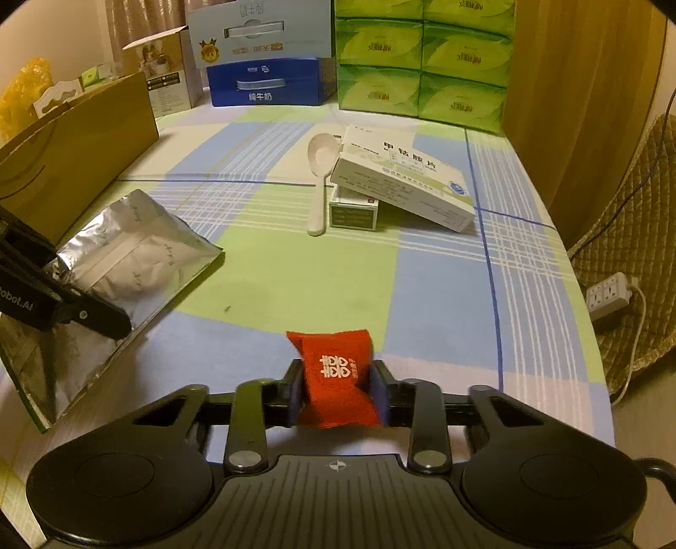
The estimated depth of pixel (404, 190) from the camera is 232 mm.
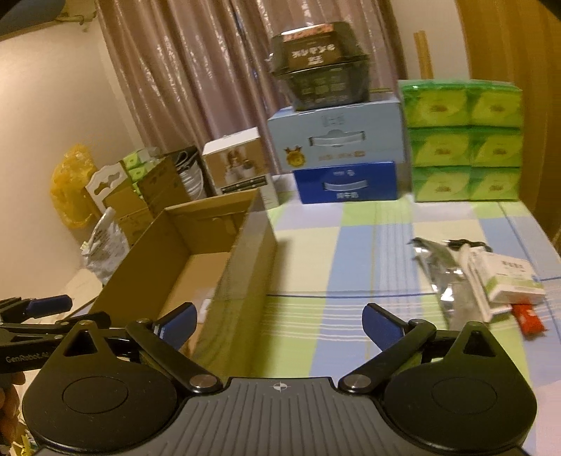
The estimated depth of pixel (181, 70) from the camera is 1298 mm.
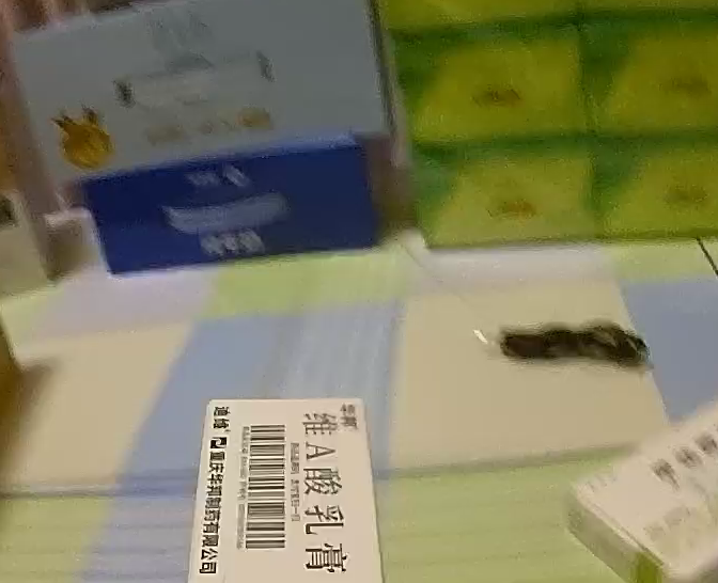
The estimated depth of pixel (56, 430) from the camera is 458 mm.
